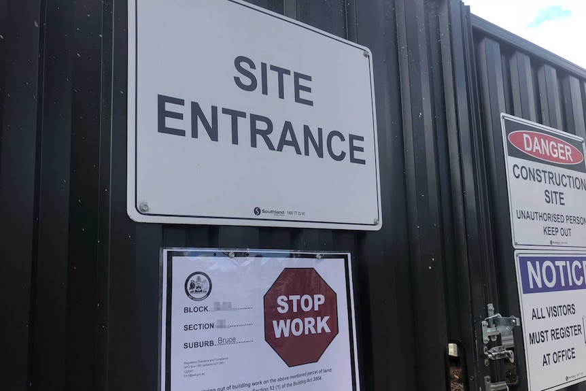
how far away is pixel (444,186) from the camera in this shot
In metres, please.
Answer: 1.247
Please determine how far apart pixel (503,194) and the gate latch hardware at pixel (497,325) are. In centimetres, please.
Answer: 27.5
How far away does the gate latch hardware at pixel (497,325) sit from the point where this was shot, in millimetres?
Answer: 1256
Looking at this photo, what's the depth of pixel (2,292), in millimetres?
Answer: 802
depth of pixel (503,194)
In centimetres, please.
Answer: 137.5
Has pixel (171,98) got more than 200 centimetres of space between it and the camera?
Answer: no
